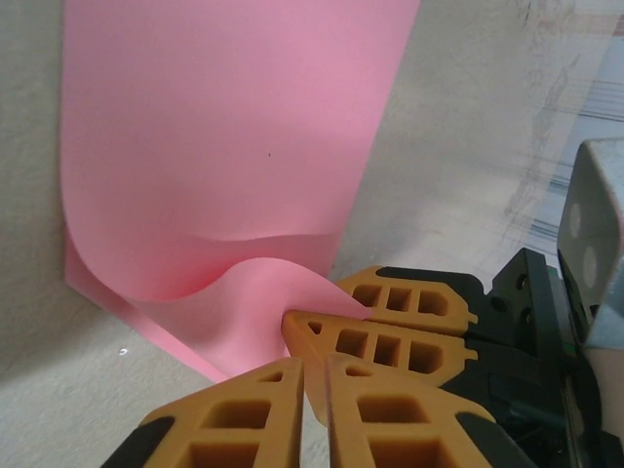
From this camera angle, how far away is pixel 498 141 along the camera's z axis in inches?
10.92

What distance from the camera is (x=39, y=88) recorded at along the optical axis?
0.209 feet

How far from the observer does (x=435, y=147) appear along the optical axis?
196 millimetres

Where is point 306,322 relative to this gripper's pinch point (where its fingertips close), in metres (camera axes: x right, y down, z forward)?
(-0.001, -0.003, 0.039)

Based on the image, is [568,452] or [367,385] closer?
[367,385]

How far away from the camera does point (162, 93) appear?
0.262 ft

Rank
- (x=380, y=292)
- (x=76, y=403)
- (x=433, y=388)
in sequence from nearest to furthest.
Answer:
(x=433, y=388), (x=76, y=403), (x=380, y=292)

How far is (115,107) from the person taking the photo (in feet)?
0.243

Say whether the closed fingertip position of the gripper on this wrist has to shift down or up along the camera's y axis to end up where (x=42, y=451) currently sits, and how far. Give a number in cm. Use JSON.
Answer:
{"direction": "down", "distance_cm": 1.8}

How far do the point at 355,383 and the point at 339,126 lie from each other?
8.6 cm

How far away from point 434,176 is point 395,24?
0.096 meters

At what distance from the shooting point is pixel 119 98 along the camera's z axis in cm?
7.4

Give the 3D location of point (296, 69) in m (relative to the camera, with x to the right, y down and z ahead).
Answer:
(-0.003, -0.045, 0.106)

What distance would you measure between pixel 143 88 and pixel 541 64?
31.7 cm

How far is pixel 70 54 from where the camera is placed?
65mm

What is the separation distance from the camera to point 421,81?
160 mm

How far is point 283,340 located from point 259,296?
0.084 ft

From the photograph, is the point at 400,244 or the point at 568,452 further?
the point at 400,244

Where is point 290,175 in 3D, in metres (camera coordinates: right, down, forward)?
(-0.006, -0.018, 0.120)

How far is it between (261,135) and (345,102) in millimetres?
37

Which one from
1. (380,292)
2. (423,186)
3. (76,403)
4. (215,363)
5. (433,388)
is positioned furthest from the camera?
(423,186)

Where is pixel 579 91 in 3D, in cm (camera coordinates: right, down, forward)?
(32.9, -17.0, 45.6)

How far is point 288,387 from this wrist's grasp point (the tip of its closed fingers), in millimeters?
21

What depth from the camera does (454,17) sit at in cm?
16.1

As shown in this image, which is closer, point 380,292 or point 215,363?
point 215,363

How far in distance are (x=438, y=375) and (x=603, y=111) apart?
23.61 inches

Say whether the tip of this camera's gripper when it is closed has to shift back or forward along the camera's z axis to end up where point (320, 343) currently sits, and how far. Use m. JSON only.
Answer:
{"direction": "forward", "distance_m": 0.031}
